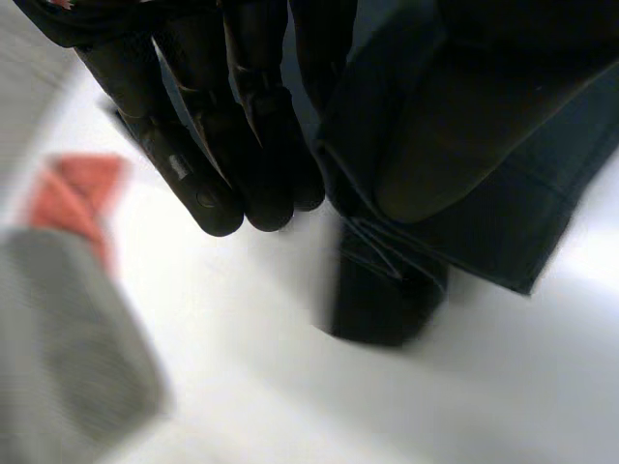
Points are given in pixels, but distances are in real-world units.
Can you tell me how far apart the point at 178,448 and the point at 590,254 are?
360 millimetres

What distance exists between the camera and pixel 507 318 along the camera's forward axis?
0.921 ft

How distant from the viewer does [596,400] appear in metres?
0.252

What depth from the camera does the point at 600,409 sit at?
0.821ft

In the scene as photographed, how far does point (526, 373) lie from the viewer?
26.7 cm

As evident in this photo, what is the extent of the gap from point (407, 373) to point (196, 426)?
0.596ft

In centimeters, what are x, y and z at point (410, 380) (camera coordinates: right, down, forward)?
(7.6, 11.0, 28.6)

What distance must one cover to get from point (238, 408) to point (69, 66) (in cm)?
60.0

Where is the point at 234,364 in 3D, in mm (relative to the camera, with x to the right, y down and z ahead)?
(-66, 112, 328)

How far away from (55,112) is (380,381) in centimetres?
59.7

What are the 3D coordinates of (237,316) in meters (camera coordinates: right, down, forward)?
(-0.066, 0.073, 0.342)

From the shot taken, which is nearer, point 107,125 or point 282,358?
point 282,358

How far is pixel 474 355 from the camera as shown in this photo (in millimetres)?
279

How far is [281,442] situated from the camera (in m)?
0.296

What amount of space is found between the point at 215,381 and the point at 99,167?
31.2 cm

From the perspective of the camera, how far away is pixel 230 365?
32.8 cm

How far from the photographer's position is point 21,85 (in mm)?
579

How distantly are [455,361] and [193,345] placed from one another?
0.728 ft

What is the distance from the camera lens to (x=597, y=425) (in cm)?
24.8

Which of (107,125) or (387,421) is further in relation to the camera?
(107,125)
